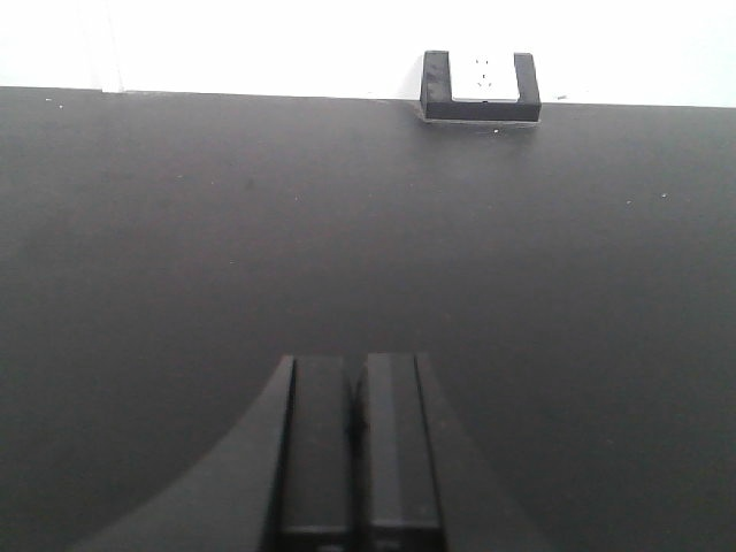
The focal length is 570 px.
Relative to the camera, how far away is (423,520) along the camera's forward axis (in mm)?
74

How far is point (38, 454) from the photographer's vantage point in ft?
0.90

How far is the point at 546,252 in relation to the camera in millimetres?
456

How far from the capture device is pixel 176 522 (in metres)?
0.07

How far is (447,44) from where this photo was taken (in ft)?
2.53

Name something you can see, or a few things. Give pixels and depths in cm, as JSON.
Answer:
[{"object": "white-faced box", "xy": [482, 86], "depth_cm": 73.4}]

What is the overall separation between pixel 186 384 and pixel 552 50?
68.2 centimetres

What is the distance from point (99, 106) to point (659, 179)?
2.193ft

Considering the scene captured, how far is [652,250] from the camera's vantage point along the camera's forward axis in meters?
0.46

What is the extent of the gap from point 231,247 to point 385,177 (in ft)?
0.65

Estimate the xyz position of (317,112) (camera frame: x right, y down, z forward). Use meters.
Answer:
(-0.048, -0.184, 0.746)

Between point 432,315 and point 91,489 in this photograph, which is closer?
point 91,489

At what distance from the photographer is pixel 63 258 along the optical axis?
0.42 m

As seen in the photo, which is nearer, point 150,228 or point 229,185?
point 150,228

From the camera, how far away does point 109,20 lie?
0.74 m

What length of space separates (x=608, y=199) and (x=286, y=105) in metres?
0.43

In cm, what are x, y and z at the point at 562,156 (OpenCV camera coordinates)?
(23.4, -10.7, 63.9)

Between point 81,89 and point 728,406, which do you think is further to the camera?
point 81,89
